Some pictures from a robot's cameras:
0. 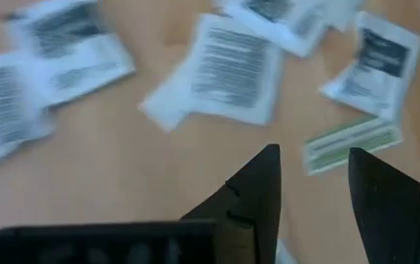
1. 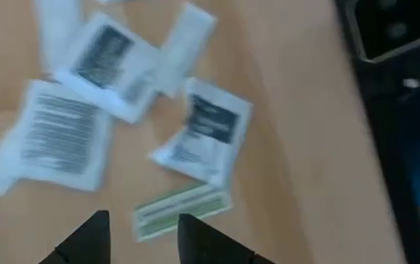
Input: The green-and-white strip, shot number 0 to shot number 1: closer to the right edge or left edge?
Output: Left edge
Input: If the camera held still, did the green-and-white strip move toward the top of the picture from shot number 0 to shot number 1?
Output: No
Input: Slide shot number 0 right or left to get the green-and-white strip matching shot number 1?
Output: Left
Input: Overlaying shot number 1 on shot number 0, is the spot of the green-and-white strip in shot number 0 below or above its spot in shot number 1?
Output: Above
